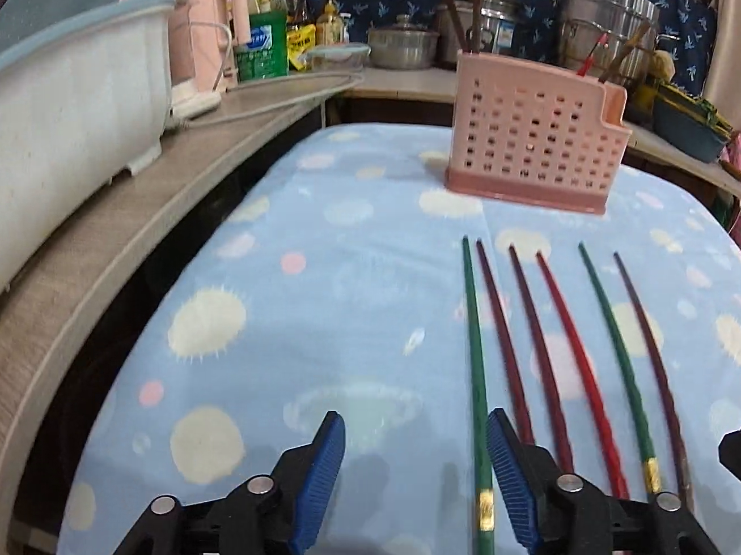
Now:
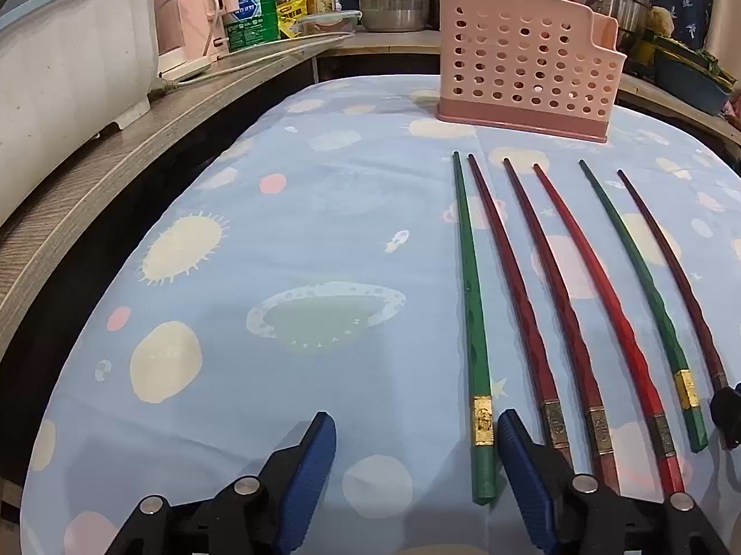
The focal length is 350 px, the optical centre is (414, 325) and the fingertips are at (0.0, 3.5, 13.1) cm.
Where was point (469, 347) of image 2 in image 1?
[476, 449]
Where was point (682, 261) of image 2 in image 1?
[663, 352]
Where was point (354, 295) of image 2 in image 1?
[379, 397]
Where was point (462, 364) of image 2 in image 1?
[470, 464]
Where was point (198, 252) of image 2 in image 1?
[225, 333]
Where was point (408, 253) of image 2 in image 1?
[424, 355]
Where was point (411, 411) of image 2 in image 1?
[429, 502]
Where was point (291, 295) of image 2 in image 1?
[324, 393]
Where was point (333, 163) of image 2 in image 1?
[351, 245]
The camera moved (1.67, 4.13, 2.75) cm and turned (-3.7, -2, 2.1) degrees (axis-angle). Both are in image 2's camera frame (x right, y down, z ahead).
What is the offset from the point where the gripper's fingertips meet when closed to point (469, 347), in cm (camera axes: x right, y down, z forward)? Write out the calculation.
Match in image 1: (476, 449)
Lens distortion: too large to triangulate
Depth: about 14.3 cm
Right of the camera = (x - centre x) * depth / focal length = (469 - 414) * 14.3 / 350 = 2.2 cm
Down from the camera = (y - centre y) * depth / focal length = (347 - 325) * 14.3 / 350 = 0.9 cm
From the fingertips = (right, down, depth) - fingertips = (2.2, 0.9, 14.3) - (0.0, 3.5, 13.1) = (2.2, -2.6, 1.2) cm
Would closing now pinch that exact spot? no
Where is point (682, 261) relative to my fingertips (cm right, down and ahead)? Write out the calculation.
Match in image 1: (663, 352)
Lens distortion: too large to triangulate
Depth: about 18.1 cm
Right of the camera: about 18.0 cm
Down from the camera: about -4.3 cm
From the fingertips = (right, down, depth) - fingertips = (18.0, -4.3, 18.1) - (0.0, 3.5, 13.1) = (18.0, -7.8, 5.0) cm
Would closing now pinch that exact spot? no
